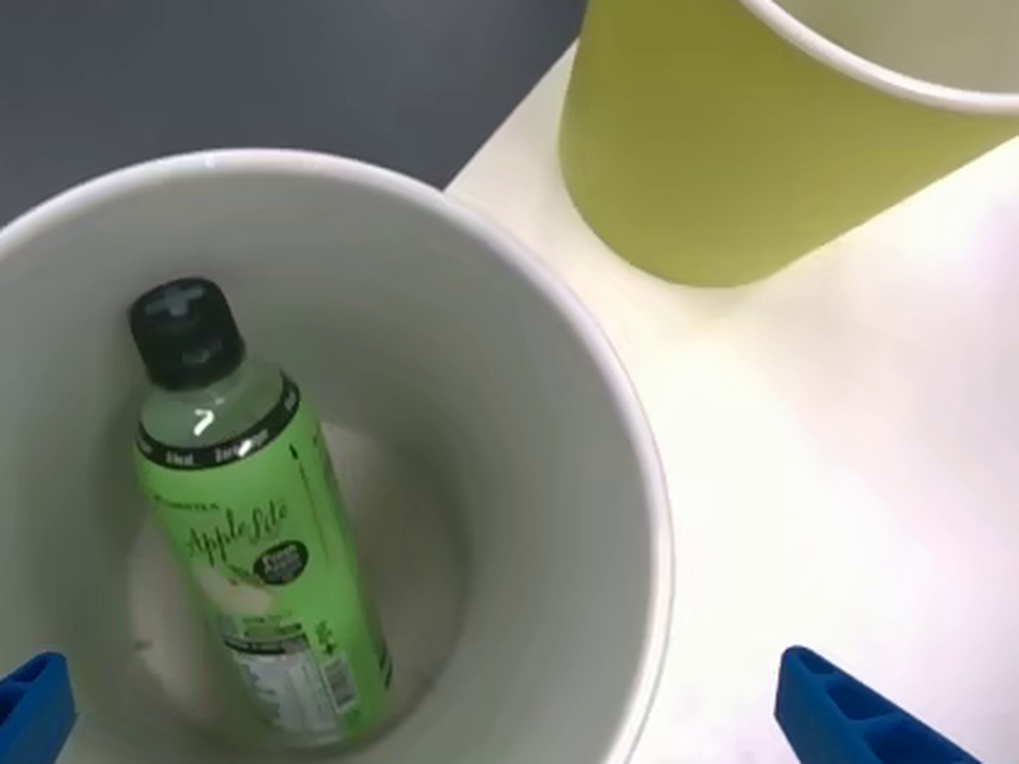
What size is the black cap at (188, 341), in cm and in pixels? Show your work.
Physical span ≈ 3.3 cm
Endpoints: (165, 283), (205, 382)
Span in pixels = √((205 - 165)² + (382 - 283)²) = 107 px
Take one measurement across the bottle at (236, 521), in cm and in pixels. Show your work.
Physical span ≈ 5.8 cm
Endpoints: (177, 551), (331, 474)
Span in pixels = √((331 - 177)² + (551 - 474)²) = 172 px
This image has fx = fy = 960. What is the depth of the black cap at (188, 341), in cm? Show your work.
Distance = focal length · physical span / span in pixels = 960 · 3.3 / 107 = 29.6 cm
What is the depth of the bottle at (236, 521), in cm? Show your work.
Distance = focal length · physical span / span in pixels = 960 · 5.8 / 172 = 32.4 cm
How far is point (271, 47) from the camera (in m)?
1.38
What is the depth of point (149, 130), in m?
1.32
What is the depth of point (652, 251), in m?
0.48
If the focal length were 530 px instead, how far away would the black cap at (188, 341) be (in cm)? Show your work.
Distance = focal length · physical span / span in pixels = 530 · 3.3 / 107 = 16.3 cm
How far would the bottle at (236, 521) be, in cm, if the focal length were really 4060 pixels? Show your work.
Distance = focal length · physical span / span in pixels = 4060 · 5.8 / 172 = 136.9 cm
